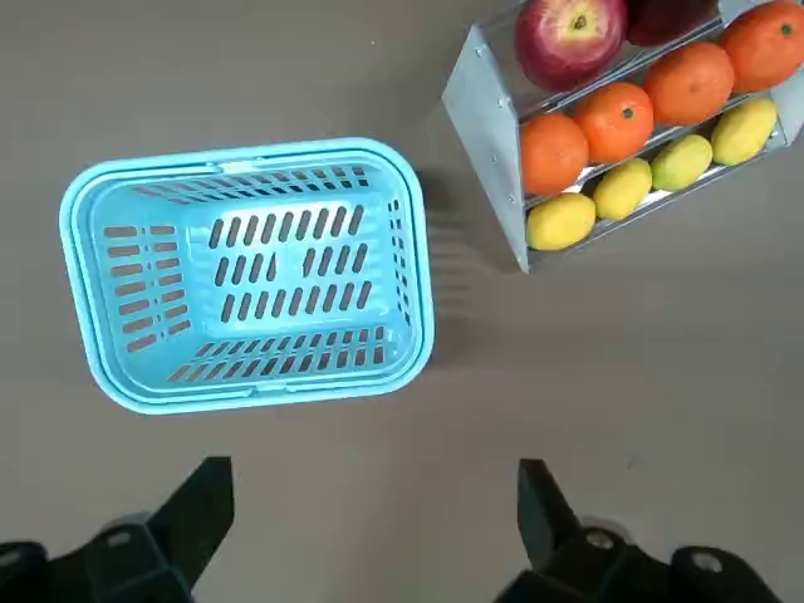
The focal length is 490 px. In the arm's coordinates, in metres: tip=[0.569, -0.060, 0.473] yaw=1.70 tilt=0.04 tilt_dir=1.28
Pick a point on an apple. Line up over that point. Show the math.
Apple: pixel (565, 38)
Spot straight below the gripper: (389, 295)
Error right in the image ≈ 0.127 m
Error up in the image ≈ 0.212 m
Image right, in the arm's axes = (cos(yaw), sin(yaw)) = (cos(1.70), sin(1.70)) = (-0.129, 0.992)
Image up, in the arm's axes = (-sin(yaw), cos(yaw)) = (-0.992, -0.129)
Move = error right × image right + error up × image up = 0.127 × (-0.129, 0.992) + 0.212 × (-0.992, -0.129) = (-0.227, 0.099) m
Target = tip + move = (0.569, -0.060) + (-0.227, 0.099) = (0.342, 0.039) m
Distance to move = √((-0.227)² + 0.099²) = 0.248 m
Lined up before the move (within 0.02 m)? 0.248 ≥ 0.02, so no
